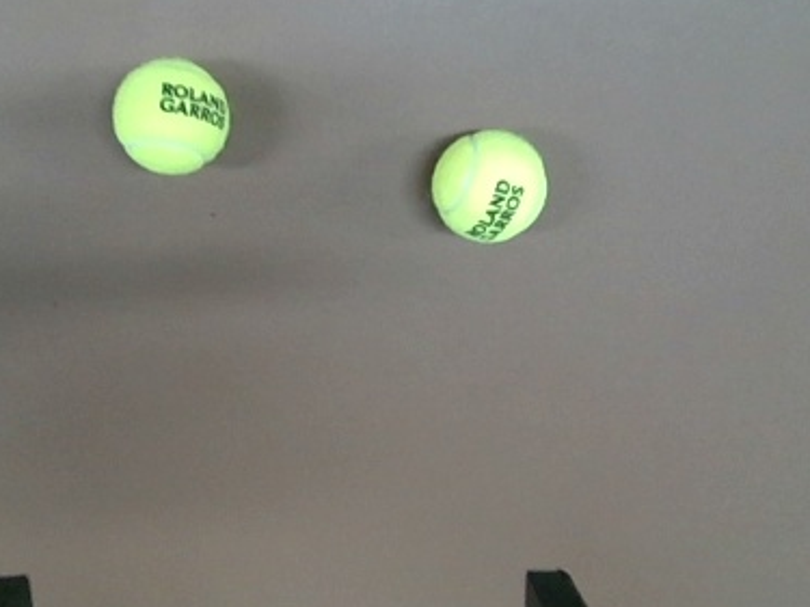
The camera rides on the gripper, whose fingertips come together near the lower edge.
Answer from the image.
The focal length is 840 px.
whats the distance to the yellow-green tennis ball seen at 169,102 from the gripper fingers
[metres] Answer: Distance from the claw tips to the yellow-green tennis ball seen at 169,102 is estimated at 0.357 m.
